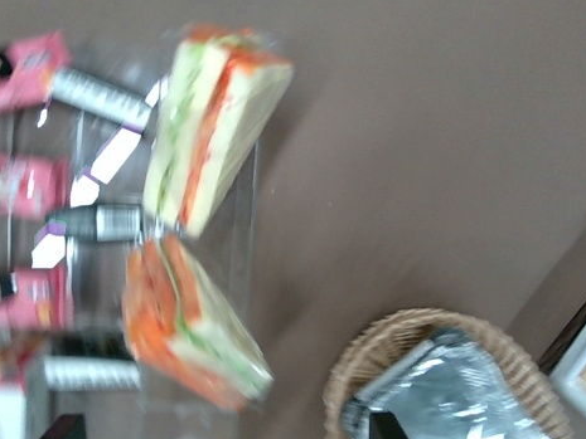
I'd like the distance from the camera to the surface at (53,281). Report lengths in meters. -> 0.443
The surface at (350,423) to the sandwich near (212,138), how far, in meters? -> 0.349
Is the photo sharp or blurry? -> The photo is somewhat blurry, as if the camera was moving.
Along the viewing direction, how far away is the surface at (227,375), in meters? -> 0.336
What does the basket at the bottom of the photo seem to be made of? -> It seems to be woven from wicker or a similar tan material.
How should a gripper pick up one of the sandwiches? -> Grip it gently, because the soft bread and filling could be squashed.
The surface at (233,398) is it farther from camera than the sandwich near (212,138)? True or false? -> True
